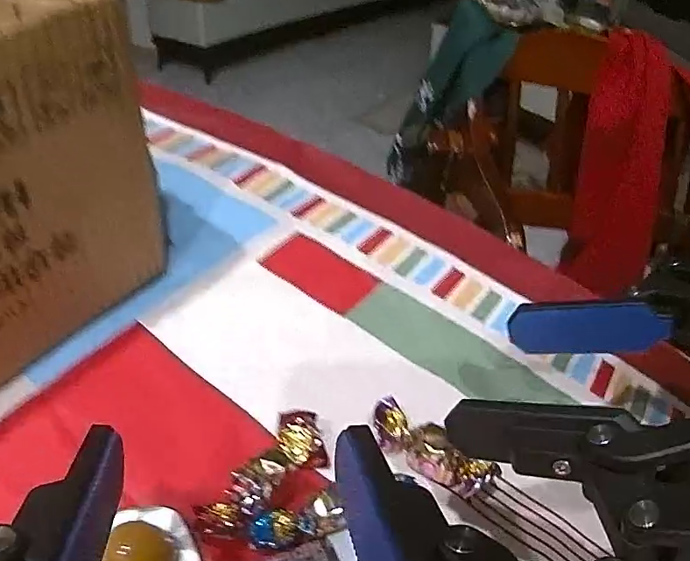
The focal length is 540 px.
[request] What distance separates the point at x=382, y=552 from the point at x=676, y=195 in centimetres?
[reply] 64.7 cm
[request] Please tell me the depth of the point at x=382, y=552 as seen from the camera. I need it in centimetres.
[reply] 8.3 cm
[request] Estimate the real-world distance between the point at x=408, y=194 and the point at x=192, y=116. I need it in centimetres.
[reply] 19.0 cm
